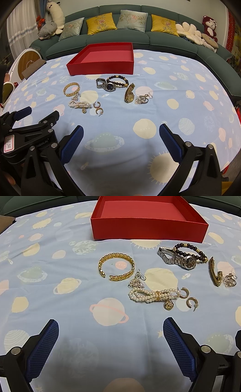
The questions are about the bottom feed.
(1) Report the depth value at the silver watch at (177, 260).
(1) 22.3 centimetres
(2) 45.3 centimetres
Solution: 1
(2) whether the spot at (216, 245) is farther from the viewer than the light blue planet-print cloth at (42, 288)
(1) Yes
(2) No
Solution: 1
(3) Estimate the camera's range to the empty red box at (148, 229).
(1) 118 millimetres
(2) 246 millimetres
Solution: 2
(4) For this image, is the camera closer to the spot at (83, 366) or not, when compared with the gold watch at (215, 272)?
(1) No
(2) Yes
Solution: 2
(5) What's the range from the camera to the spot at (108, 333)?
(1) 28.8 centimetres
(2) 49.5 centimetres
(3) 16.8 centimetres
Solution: 3
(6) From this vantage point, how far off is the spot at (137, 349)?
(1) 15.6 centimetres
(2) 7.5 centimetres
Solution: 1
